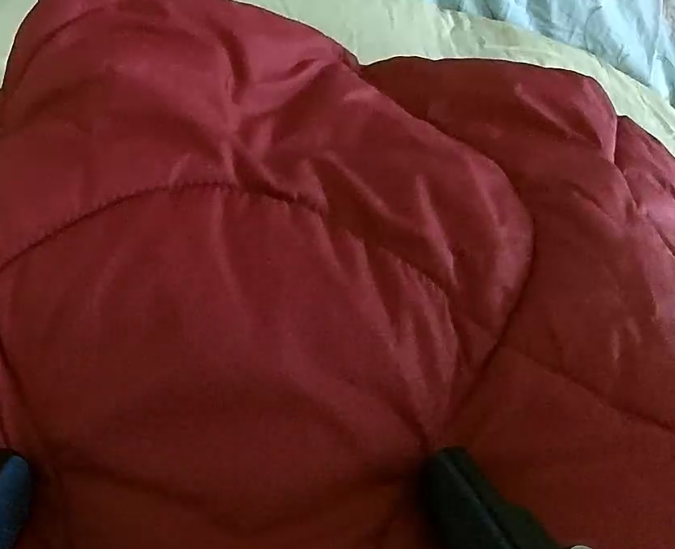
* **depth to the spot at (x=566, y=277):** 0.14 metres
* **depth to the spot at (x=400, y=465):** 0.11 metres
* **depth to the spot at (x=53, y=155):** 0.13 metres
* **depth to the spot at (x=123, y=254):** 0.12 metres
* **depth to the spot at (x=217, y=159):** 0.14 metres
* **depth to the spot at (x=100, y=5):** 0.16 metres
